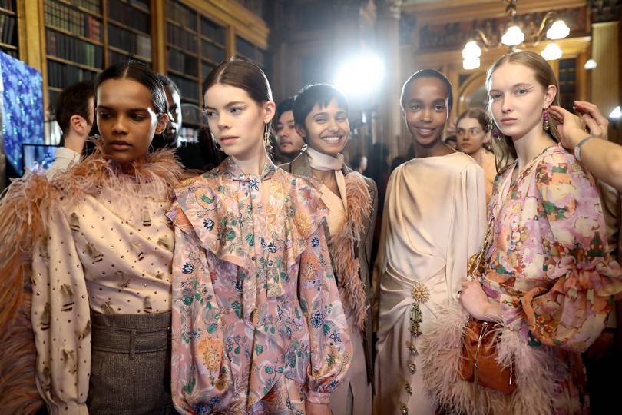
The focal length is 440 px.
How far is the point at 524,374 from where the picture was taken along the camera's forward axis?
3.93 feet

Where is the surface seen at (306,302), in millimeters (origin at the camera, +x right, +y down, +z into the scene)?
(-15, 292, 1354)

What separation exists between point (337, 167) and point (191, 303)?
0.86 m

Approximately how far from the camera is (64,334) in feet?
3.82

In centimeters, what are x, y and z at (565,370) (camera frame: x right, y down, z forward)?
(71, 45, 122)

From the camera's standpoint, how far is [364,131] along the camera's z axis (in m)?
5.82

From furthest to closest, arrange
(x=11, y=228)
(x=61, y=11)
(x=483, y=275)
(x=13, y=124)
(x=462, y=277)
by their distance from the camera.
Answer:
(x=61, y=11) > (x=13, y=124) > (x=462, y=277) > (x=483, y=275) > (x=11, y=228)

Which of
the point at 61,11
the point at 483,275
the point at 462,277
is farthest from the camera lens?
the point at 61,11

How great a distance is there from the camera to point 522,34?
409cm

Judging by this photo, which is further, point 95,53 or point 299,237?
point 95,53

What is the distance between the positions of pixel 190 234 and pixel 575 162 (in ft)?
3.51

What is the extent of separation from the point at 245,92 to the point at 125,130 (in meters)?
0.36

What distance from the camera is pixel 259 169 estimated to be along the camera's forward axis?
1.38 m

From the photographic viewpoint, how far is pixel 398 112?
6621 mm

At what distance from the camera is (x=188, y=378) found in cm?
120

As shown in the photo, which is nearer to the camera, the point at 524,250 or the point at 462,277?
the point at 524,250

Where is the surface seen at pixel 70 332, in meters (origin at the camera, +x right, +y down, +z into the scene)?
(-0.64, 0.33, 1.18)

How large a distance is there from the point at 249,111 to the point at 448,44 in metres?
7.28

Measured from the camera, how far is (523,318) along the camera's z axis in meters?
1.21

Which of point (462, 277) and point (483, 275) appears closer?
point (483, 275)

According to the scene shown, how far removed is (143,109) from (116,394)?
0.81m

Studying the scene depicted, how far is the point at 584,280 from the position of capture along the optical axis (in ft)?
3.62

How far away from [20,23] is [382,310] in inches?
131
